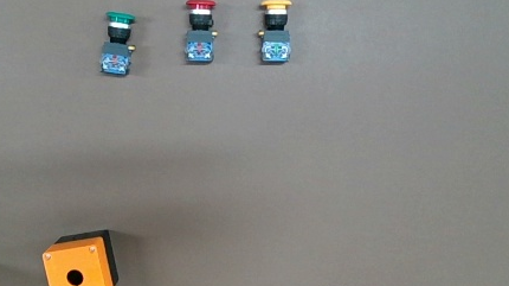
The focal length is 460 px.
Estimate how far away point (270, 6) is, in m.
0.58
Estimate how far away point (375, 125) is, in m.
0.62
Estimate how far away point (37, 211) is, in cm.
64.5
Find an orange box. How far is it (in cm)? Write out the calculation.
Position in the image: (78, 264)
Endpoints: (47, 277), (115, 263)
Apparent size = √((115 − 47)² + (277 − 263)²) = 69 px
Physical size ≈ 9.0 cm
Distance = focal length × physical size / apparent size = 460 × 9.0 / 69 = 60.0 cm
